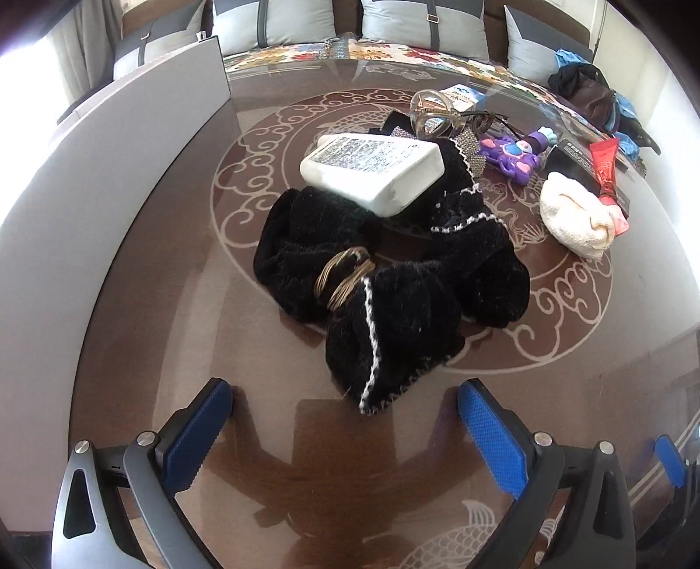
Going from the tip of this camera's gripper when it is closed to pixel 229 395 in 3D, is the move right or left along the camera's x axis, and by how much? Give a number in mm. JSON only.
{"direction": "left", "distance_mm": 50}

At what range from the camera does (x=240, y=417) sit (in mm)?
108

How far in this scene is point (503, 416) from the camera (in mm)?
76

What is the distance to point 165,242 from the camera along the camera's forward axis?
15.1 cm

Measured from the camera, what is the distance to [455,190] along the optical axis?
0.376ft

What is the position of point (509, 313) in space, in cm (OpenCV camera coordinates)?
(7.4, 0.4, 10.4)

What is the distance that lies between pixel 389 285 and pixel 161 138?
238mm

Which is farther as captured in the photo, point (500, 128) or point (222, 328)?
point (500, 128)

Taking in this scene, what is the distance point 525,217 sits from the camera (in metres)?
0.160

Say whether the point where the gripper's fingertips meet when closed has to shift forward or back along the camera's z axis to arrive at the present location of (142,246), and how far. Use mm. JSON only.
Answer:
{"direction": "forward", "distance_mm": 20}

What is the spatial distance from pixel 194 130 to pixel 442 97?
0.242 metres

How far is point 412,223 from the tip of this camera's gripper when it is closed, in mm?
91

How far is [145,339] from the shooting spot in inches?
4.81

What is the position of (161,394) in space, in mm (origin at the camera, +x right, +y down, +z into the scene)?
(-93, 46, 110)

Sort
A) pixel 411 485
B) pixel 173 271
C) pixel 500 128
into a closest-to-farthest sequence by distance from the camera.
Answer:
pixel 411 485
pixel 173 271
pixel 500 128

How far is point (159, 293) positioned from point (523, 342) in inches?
8.24

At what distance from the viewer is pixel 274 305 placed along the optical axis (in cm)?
13.1

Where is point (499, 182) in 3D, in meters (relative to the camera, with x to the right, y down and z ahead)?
(0.127, -0.099, 0.176)

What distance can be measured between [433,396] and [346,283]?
2.53 inches

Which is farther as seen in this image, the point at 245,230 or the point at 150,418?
the point at 245,230

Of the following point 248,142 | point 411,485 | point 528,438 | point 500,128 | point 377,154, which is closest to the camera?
point 528,438

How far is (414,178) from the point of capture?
108 mm

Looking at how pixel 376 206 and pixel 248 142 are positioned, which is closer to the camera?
pixel 376 206

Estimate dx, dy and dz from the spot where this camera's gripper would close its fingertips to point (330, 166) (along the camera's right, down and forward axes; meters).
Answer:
(-0.007, -0.111, 0.006)

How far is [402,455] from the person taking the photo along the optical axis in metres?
0.101

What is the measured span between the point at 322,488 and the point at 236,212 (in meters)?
0.163

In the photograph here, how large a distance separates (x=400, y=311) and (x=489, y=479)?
9.4cm
